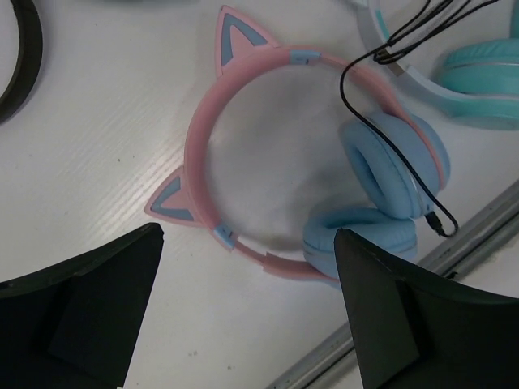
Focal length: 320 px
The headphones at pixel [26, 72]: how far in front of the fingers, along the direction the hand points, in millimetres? 138 mm
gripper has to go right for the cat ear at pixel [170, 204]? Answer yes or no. no
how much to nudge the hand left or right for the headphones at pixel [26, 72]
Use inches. left 6.7 in
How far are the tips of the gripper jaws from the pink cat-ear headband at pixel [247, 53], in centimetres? 14.9 cm
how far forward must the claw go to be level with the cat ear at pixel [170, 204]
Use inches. 3.0 in
